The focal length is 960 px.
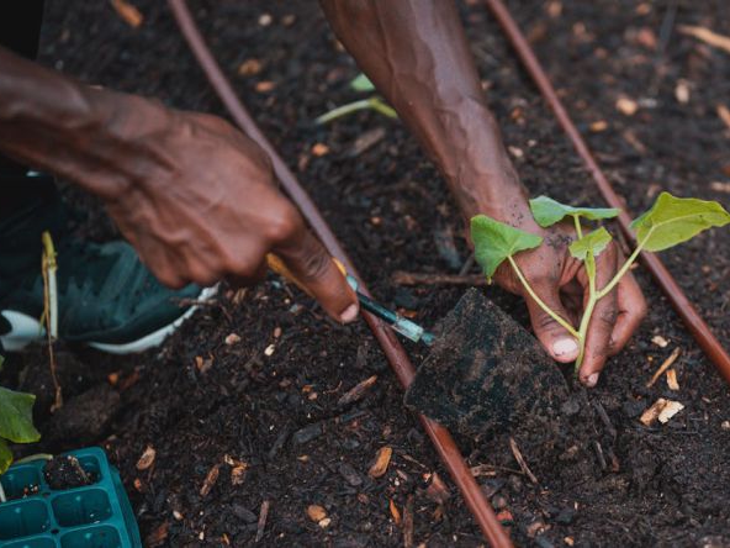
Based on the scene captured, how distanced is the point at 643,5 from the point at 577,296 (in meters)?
1.75

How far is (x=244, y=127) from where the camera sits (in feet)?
8.82

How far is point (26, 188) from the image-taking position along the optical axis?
223 cm

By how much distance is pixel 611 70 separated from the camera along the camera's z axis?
10.4 feet

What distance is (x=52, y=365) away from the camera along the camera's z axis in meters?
2.29

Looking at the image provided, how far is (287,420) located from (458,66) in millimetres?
858

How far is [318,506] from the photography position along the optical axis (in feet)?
6.47

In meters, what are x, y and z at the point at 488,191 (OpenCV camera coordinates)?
(0.26, -0.17, 2.04)

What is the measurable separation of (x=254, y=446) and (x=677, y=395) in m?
0.93

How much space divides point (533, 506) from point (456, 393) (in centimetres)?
29

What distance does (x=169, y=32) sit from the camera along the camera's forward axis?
318cm

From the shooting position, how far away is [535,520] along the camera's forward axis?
1.90 metres

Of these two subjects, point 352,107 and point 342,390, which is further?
point 352,107

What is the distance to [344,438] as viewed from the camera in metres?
2.06

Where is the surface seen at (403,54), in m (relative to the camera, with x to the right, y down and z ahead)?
(0.08, -0.47, 2.08)

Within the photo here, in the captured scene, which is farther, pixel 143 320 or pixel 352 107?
pixel 352 107

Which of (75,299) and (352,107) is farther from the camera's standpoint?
(352,107)

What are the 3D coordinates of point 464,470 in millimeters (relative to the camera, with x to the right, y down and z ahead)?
(194, 385, 1878)

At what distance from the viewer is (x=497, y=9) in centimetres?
311

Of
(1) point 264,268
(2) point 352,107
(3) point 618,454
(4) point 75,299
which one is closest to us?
(1) point 264,268

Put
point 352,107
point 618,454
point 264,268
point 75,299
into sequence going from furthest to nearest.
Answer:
point 352,107 → point 75,299 → point 618,454 → point 264,268

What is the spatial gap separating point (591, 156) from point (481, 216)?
933 mm

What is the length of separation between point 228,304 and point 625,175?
1.20m
